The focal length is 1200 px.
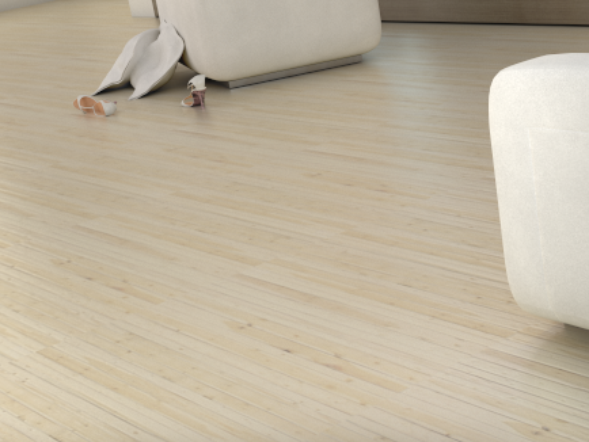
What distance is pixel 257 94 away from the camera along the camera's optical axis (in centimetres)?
548

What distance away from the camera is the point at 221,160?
4.34m

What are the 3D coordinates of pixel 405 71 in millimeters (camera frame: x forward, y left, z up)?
(5456, -501, 676)

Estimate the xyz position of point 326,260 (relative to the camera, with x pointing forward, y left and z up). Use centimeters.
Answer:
(307, -8, -10)

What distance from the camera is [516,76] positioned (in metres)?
2.15

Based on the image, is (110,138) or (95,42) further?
(95,42)

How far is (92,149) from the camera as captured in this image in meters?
4.87

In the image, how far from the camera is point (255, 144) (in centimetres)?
450

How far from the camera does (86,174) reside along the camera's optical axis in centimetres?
448

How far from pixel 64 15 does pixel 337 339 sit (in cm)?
824

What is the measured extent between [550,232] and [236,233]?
139cm

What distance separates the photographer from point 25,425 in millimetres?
2414

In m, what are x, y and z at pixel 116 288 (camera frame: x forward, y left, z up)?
(3.15, 0.46, -0.17)

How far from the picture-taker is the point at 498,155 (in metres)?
2.25

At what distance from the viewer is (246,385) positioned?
2410mm

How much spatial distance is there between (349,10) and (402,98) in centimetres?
94

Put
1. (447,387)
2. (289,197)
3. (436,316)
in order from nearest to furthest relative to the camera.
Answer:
(447,387) < (436,316) < (289,197)

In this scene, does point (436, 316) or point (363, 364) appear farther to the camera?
point (436, 316)

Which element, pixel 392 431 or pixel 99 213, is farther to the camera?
pixel 99 213

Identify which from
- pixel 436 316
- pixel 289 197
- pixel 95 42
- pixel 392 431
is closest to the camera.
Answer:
pixel 392 431

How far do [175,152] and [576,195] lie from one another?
104 inches

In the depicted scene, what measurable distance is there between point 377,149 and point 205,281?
1.22 meters

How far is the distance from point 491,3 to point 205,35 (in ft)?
5.38
